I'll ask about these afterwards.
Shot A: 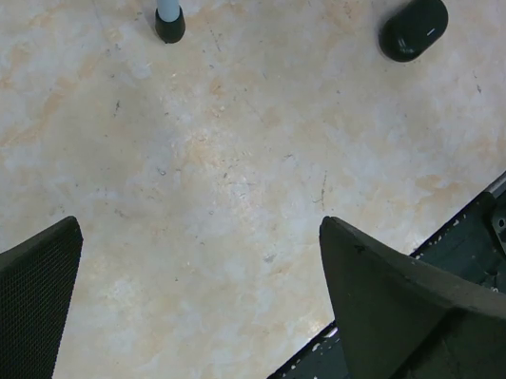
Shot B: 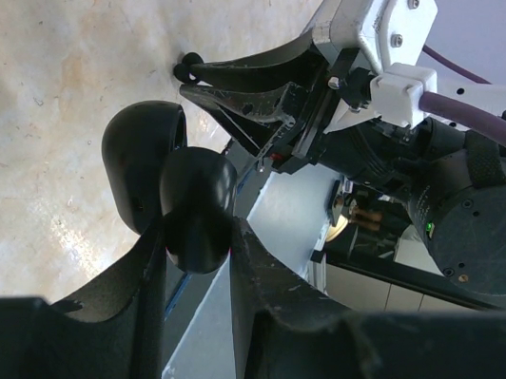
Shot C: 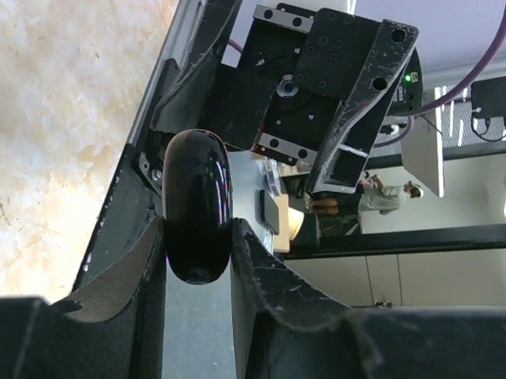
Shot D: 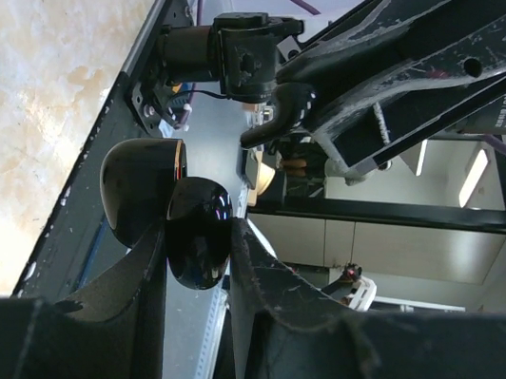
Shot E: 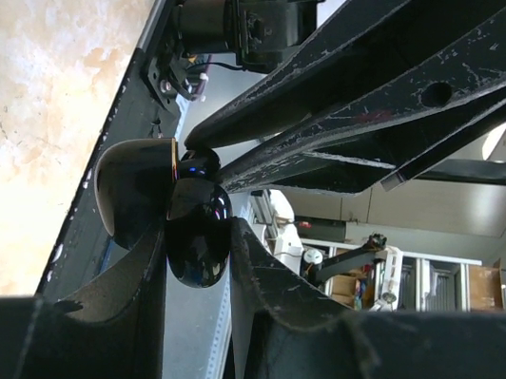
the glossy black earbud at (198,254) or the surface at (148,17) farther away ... the surface at (148,17)
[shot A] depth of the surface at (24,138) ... 9 inches
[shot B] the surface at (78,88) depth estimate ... 9 inches
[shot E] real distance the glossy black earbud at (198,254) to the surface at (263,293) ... 2 inches
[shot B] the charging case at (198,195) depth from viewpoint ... 5 inches
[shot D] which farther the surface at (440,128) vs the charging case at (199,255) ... the surface at (440,128)
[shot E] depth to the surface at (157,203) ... 5 inches
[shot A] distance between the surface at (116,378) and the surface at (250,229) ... 5 inches
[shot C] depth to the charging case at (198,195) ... 5 inches
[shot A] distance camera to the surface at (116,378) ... 11 inches
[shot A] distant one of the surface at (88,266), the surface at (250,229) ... the surface at (250,229)
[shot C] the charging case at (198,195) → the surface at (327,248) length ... 175 inches
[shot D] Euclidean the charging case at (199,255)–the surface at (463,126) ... 8 inches
